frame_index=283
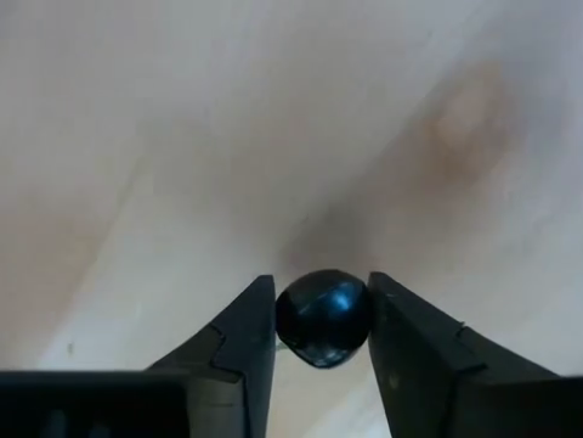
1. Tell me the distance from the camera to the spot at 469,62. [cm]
10.1
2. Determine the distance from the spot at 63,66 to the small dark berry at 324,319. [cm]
9.3
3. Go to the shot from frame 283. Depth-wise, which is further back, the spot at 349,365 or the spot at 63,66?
spot at 349,365
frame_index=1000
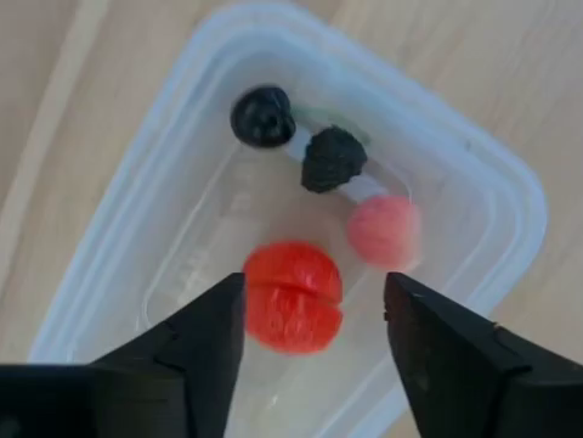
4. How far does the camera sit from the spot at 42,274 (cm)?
18.9
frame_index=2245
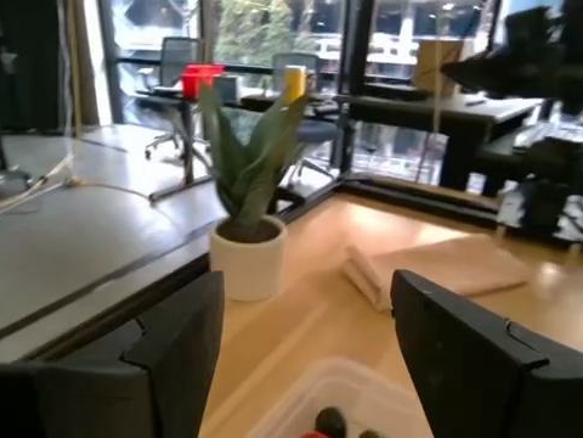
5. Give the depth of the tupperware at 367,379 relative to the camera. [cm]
31.3
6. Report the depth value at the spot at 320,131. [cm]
285.2
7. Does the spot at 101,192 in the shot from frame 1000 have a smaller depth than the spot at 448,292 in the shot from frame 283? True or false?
false
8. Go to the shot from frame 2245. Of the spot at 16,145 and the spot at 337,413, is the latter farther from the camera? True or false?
false
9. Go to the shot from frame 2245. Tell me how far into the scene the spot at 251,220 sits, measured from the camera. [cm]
46.3
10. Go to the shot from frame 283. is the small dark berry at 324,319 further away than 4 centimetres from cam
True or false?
true
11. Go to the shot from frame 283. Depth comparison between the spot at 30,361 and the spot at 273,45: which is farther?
spot at 30,361
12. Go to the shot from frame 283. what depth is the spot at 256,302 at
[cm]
8.4
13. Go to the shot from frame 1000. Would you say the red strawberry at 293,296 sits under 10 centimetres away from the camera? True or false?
false
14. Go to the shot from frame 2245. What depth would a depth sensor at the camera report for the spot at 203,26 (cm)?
359.8
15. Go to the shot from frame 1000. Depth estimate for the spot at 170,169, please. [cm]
17.5
